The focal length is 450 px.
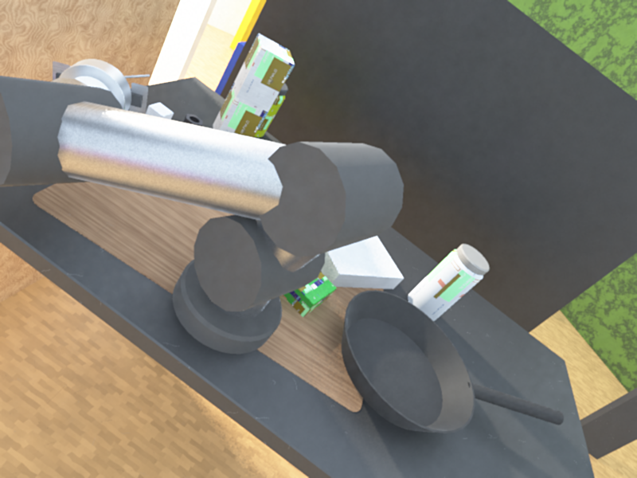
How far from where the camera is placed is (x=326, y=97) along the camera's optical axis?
1.192 m

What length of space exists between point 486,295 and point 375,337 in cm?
69.0

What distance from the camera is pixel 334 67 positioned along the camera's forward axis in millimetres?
1153

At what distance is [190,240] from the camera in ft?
2.122

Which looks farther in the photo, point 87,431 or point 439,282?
point 87,431

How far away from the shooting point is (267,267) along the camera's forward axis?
0.466m

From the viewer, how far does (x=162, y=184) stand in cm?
44.3

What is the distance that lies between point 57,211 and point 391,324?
52.7cm

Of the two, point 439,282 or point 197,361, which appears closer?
point 197,361

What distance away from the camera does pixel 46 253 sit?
0.506 metres

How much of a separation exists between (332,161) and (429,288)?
1.612 feet

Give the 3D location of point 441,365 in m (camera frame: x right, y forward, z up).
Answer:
(0.204, 0.739, -0.209)

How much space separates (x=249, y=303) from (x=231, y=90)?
1.790 ft

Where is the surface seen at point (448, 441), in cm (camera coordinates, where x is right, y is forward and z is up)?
(18.8, 64.7, -29.3)

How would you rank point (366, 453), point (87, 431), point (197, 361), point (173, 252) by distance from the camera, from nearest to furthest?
point (197, 361), point (366, 453), point (173, 252), point (87, 431)

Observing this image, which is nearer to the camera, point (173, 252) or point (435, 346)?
point (173, 252)

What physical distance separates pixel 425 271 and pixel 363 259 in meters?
0.241

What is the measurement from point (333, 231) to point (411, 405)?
37.4 cm

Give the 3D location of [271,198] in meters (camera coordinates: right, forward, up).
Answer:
(-0.045, 0.429, 0.039)

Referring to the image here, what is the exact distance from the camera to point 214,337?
519mm

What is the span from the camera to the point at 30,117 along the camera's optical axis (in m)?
0.416

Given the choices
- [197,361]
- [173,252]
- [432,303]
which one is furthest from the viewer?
[432,303]

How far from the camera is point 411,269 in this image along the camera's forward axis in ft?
3.142
